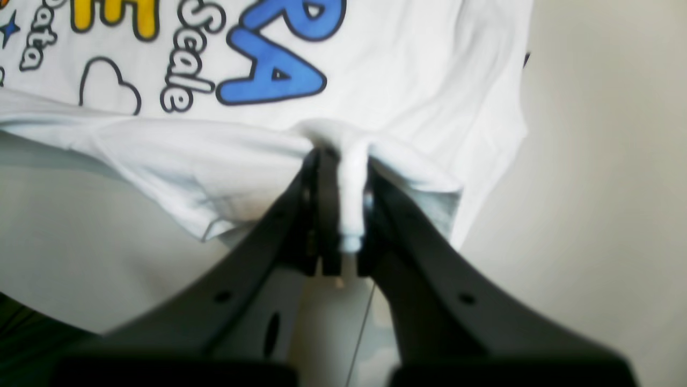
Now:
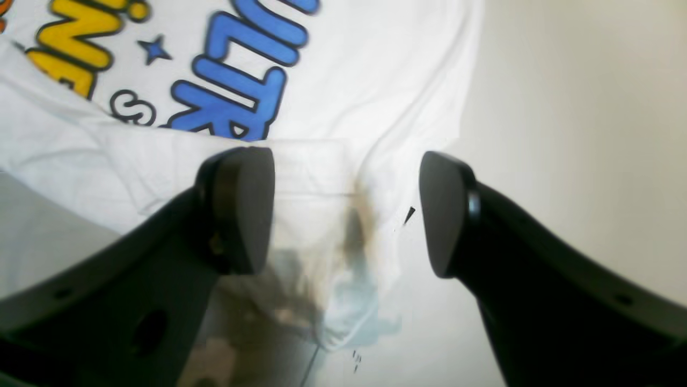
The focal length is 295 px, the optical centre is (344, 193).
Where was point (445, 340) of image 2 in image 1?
[544, 232]
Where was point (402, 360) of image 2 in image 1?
[497, 257]
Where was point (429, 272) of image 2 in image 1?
[515, 157]
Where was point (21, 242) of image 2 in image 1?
[90, 175]
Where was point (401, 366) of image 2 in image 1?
[498, 264]
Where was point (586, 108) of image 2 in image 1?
out of view
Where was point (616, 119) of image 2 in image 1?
out of view
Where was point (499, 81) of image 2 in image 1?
out of view
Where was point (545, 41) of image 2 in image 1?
out of view
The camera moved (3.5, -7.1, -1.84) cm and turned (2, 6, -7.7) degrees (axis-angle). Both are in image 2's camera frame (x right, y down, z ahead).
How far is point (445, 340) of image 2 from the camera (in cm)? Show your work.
In image 1: (544, 232)
Lens distortion: small
Corrected for the turn = (544, 232) rotated by (-2, -6, 7.7) degrees = (496, 263)
Parallax in y = 263 - 340 = -77 px
Pixels from centre = 263 - 193 = 70 px
Depth = (focal length * move down - pixels from centre * move ahead) / parallax = (295 * (-7.1) - 70 * (-1.84)) / (-77) = (-2094.5 - (-128.8)) / (-77) = -1965.7 / (-77) = 25.5 cm
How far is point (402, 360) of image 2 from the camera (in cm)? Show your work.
In image 1: (497, 257)
Lens distortion: small
Corrected for the turn = (497, 257) rotated by (-2, -6, 7.7) degrees = (451, 282)
Parallax in y = 282 - 360 = -78 px
Pixels from centre = 282 - 193 = 89 px
Depth = (focal length * move down - pixels from centre * move ahead) / parallax = (295 * (-7.1) - 89 * (-1.84)) / (-78) = (-2094.5 - (-163.76)) / (-78) = -1930.74 / (-78) = 24.8 cm
